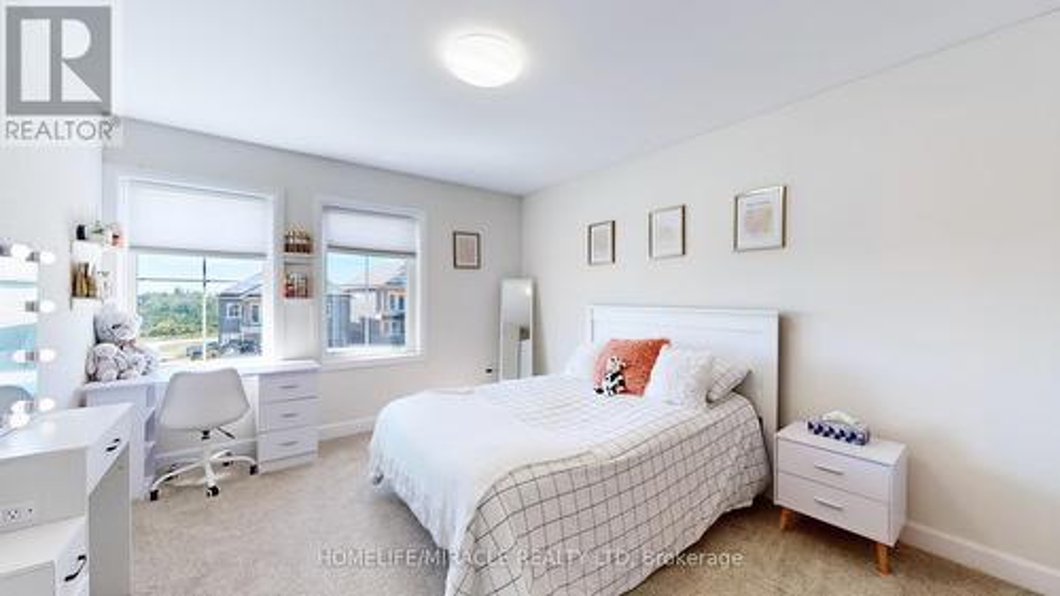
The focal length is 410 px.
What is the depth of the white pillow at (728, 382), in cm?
257.3
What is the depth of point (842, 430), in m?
2.156
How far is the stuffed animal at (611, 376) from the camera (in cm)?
283.4
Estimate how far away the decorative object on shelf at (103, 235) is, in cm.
249.8
